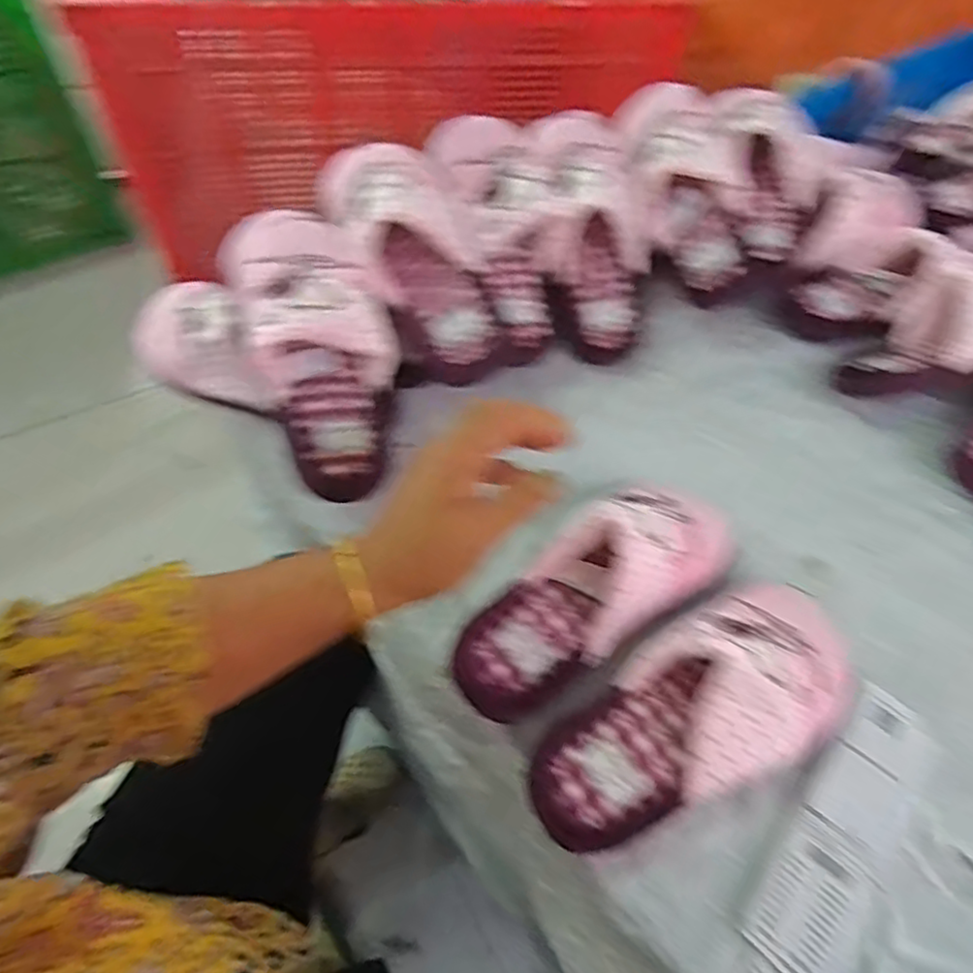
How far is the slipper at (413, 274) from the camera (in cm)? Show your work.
Opposite edges: (352, 147), (486, 374)
True size across the line of sight ≈ 21.8 cm
Apparent size = sqrt((486 - 352)^2 + (374 - 147)^2) = 264 px
Focal length ≈ 670 px
Distance = focal length * true size / apparent size = 670 * 21.8 / 264 = 55.3 cm
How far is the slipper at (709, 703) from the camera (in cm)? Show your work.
Opposite edges: (530, 795), (840, 638)
True size across the line of sight ≈ 21.7 cm
Apparent size = sqrt((840 - 530)^2 + (795 - 638)^2) = 347 px
Distance = focal length * true size / apparent size = 670 * 21.7 / 347 = 41.9 cm
